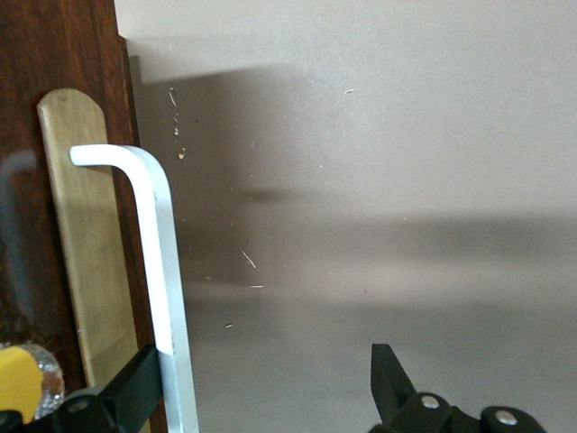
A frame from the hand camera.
Input: Relative to where the hand is now, is the yellow block at <21, 376> left or right?
Output: left
